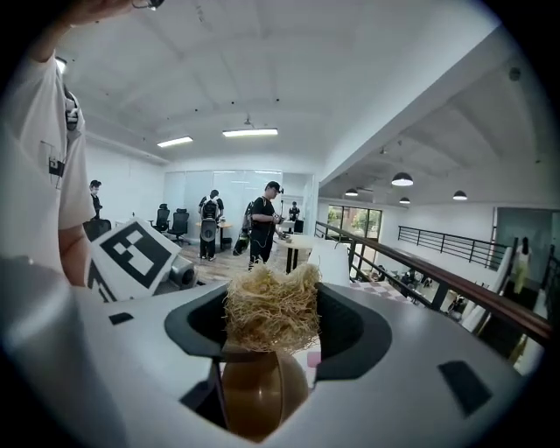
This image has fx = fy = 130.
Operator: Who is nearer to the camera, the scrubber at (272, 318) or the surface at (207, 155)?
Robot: the scrubber at (272, 318)
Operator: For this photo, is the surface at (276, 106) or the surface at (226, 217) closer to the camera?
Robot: the surface at (276, 106)
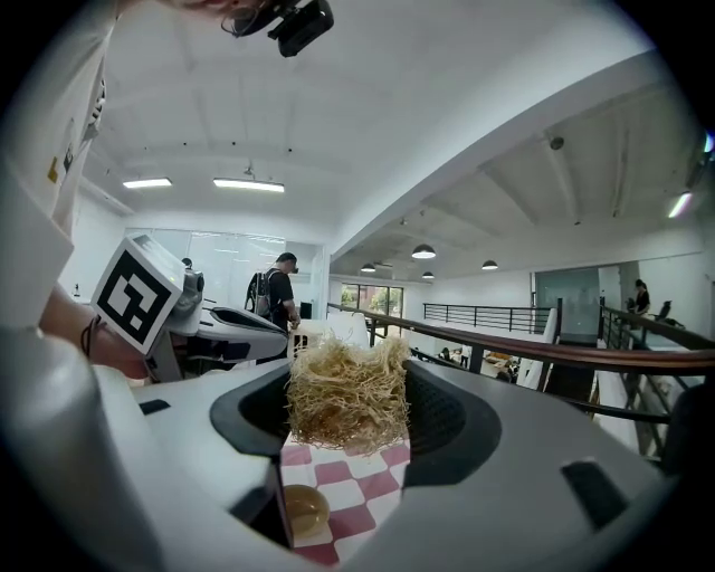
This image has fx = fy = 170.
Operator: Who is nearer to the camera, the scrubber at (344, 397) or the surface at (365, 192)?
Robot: the scrubber at (344, 397)
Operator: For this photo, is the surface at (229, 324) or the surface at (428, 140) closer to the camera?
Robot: the surface at (229, 324)
